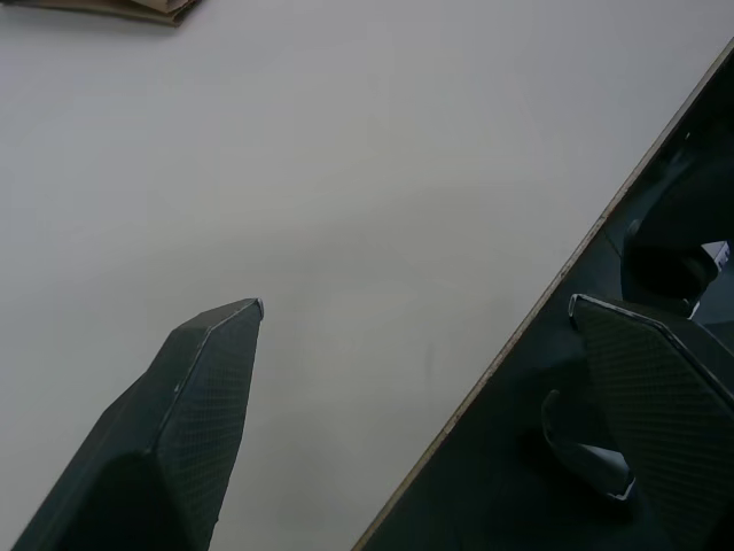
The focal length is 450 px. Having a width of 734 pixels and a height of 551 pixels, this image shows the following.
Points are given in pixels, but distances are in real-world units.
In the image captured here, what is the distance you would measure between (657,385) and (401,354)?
6.4 cm

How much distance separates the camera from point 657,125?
15.3 cm

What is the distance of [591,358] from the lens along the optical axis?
0.303ft

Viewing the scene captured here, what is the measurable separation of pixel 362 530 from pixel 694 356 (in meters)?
0.075

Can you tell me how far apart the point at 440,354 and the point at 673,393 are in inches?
2.42

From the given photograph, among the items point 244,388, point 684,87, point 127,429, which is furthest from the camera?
point 684,87

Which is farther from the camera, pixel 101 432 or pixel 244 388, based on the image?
pixel 244 388

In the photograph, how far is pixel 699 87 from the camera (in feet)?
0.521

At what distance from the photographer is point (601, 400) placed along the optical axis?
0.289 ft

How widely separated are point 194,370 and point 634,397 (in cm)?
7.2

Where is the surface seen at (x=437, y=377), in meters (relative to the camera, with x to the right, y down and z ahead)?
(0.019, 0.026, 0.120)

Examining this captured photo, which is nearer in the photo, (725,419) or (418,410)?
(725,419)

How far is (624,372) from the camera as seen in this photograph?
8.0cm

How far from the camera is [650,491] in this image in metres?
0.070

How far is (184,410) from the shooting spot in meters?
0.062

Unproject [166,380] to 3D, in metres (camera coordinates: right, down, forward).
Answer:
(-0.027, 0.014, 0.063)

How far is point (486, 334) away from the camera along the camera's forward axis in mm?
125

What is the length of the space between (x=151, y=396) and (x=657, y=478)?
76 millimetres

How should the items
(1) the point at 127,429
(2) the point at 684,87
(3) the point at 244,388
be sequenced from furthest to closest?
(2) the point at 684,87, (3) the point at 244,388, (1) the point at 127,429

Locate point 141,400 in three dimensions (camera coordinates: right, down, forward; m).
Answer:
(-0.030, 0.016, 0.060)

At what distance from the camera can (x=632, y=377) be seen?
7.8cm
